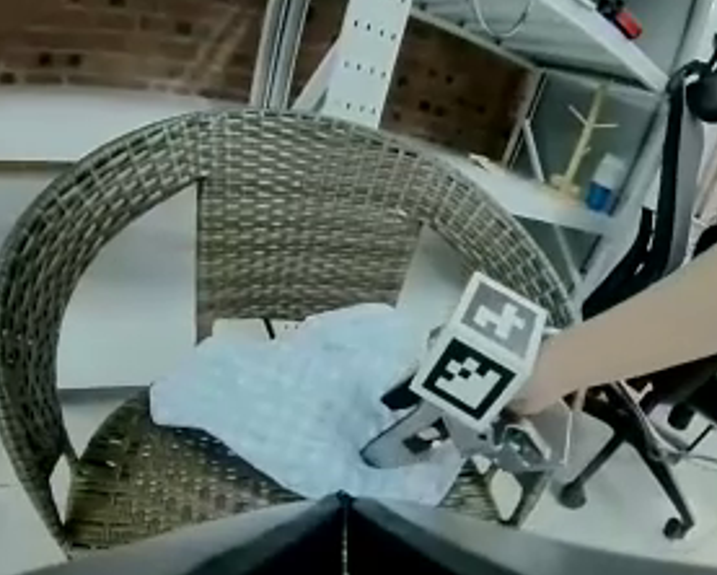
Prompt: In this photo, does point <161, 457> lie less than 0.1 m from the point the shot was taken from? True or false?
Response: False.

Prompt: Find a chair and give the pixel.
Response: <34, 291>

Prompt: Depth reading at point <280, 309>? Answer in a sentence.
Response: The range from the camera to point <280, 309> is 0.495 m.

